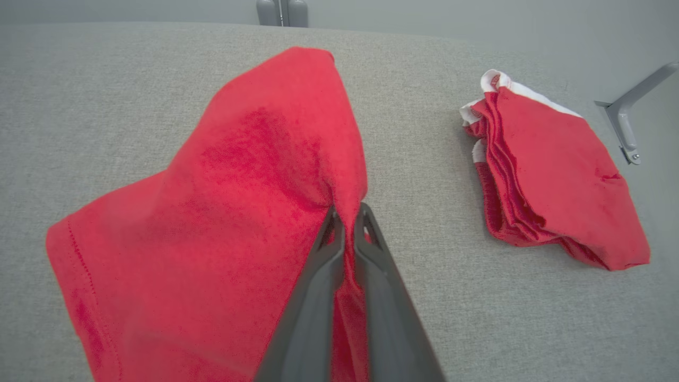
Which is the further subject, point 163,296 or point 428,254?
point 428,254

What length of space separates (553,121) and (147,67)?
0.402 meters

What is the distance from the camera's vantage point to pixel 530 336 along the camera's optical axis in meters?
0.200

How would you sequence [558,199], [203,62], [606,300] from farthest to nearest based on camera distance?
[203,62] → [606,300] → [558,199]

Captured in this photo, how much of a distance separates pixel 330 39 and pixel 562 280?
0.344 meters

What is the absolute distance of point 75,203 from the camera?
19.7 cm

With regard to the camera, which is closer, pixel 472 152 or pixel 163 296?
pixel 163 296

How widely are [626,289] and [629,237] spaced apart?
0.214 feet

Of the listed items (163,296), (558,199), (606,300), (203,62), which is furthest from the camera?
(203,62)

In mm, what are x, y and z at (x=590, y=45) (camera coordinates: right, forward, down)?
(616, 603, -353)

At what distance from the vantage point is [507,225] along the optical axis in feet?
0.659

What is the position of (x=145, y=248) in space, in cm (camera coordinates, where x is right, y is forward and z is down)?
(-10.6, 14.2, 3.3)

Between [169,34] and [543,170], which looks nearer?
[543,170]

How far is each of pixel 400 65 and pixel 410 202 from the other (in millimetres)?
173

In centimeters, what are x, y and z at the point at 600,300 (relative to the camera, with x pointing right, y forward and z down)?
(22.9, 21.6, 9.6)

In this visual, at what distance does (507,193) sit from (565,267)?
97mm

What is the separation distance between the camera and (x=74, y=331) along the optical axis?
16.7 centimetres

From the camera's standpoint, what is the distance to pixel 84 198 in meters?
0.199

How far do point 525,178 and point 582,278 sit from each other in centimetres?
11.7

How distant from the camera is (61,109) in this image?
0.230 meters

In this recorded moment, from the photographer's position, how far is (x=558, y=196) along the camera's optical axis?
0.193 m

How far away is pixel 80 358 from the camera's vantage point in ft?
0.534

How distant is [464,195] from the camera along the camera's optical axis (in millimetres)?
236
